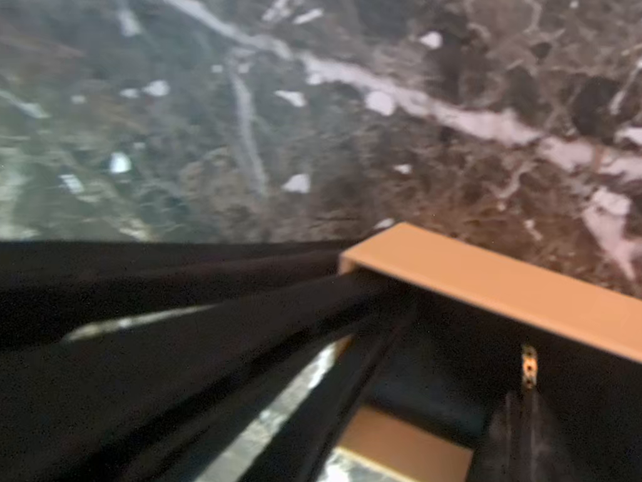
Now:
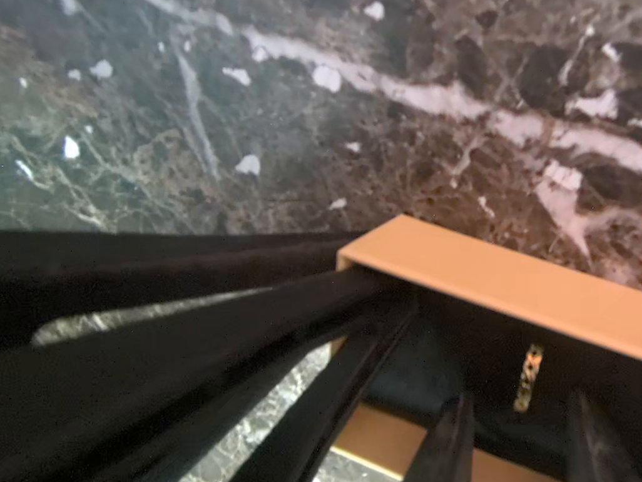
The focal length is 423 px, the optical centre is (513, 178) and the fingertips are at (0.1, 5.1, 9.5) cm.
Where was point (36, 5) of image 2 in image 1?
[97, 26]
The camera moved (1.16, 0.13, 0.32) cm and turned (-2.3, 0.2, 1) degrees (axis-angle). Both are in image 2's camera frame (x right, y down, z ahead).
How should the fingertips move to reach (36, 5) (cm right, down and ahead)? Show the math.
Match in image 1: (97, 26)
Lens distortion: small
With the camera's turn undone = (97, 26) rotated by (2.3, -0.2, -1) degrees = (85, 13)
Disparity in x = 85 - 36 = 49 px
Pixels from centre = 85 - 513 = -428 px
Depth = (focal length * move right - pixels from centre * move ahead) / disparity = (423 * 1.16 - (-428) * 0.32) / 49 = (490.68 - (-136.96)) / 49 = 627.64 / 49 = 12.8 cm
Right of the camera: about -14.5 cm
Down from the camera: about -4.9 cm
From the fingertips = (right, down, depth) - fingertips = (-14.5, -4.9, 12.8) - (0.1, 5.1, 9.5) = (-14.6, -10.0, 3.3) cm
Is that point where the fingertips would close? no
